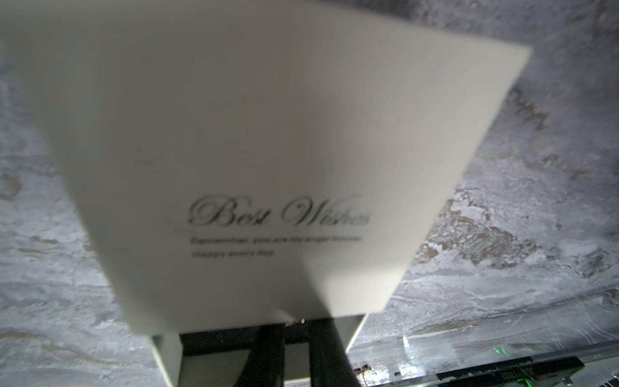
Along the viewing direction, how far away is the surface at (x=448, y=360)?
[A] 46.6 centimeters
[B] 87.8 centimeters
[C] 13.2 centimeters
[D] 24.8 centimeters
[D] 24.8 centimeters
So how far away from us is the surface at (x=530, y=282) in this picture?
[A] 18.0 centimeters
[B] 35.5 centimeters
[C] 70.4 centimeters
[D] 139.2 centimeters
[A] 18.0 centimeters
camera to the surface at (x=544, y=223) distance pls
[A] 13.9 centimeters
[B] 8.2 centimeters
[A] 13.9 centimeters
